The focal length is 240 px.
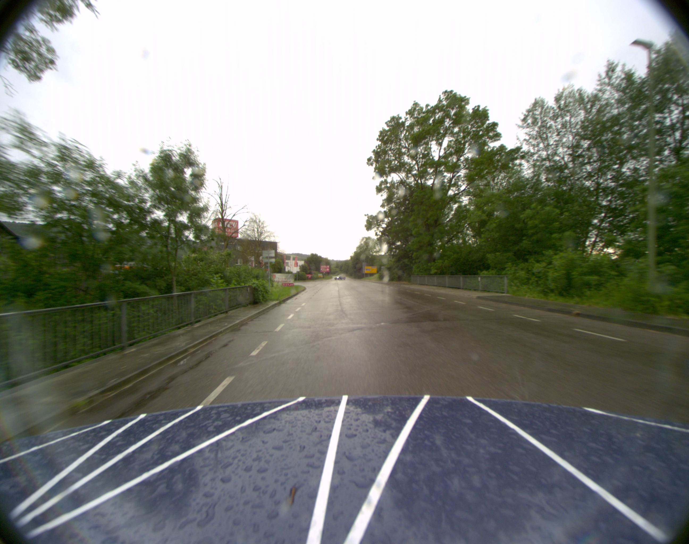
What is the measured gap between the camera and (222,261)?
15.3 meters

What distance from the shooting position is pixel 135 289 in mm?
8866

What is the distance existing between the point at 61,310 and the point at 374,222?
92.3ft

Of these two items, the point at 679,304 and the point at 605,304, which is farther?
the point at 605,304

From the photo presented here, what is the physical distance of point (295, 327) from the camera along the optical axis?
784cm

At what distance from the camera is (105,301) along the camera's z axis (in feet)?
30.6

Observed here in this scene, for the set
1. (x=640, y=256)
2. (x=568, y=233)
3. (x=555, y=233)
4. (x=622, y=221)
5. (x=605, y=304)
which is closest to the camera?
(x=605, y=304)

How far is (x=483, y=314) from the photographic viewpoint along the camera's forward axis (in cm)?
879

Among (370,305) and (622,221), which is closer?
(370,305)

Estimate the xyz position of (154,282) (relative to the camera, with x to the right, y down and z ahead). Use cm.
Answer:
(-830, 35, 1050)

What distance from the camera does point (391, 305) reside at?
461 inches

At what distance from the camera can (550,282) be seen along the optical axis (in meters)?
10.9

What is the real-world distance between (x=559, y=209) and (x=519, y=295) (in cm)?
1141

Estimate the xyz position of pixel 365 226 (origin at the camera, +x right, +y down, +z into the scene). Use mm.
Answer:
(2632, -6439, 32327)

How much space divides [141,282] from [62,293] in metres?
3.70

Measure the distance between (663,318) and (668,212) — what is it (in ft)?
18.5

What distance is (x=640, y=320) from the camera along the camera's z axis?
7.03 metres

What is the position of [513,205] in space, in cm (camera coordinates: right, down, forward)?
(1325, -542, 1909)

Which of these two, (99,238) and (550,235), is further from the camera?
(550,235)

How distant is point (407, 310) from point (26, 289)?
45.0 feet

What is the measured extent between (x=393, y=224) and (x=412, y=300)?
71.1 ft

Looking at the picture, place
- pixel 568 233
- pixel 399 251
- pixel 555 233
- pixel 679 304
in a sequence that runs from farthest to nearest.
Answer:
pixel 399 251, pixel 555 233, pixel 568 233, pixel 679 304

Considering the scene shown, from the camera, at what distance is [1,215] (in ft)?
10.4
